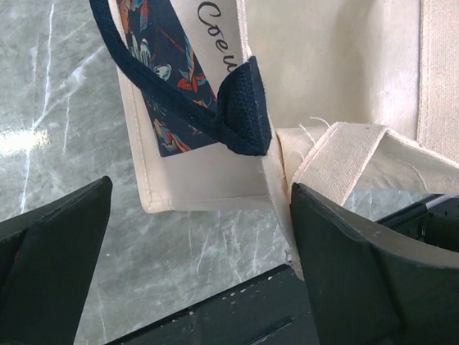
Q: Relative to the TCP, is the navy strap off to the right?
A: Yes.
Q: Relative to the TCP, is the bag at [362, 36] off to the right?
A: Yes.
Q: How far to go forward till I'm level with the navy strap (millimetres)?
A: 7
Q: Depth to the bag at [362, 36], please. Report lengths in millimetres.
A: 226
